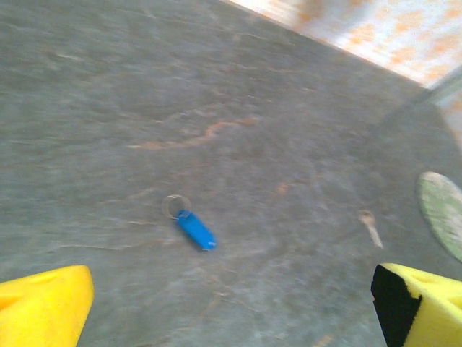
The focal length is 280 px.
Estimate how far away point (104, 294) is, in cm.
22.2
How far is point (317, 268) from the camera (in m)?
0.327
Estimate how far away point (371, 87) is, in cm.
59.4
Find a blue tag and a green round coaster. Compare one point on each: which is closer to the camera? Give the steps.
Blue tag: at (188, 222), depth ≈ 27.3 cm
Green round coaster: at (440, 195), depth ≈ 52.5 cm
Compare the depths: 27.3 < 52.5
Closer: blue tag
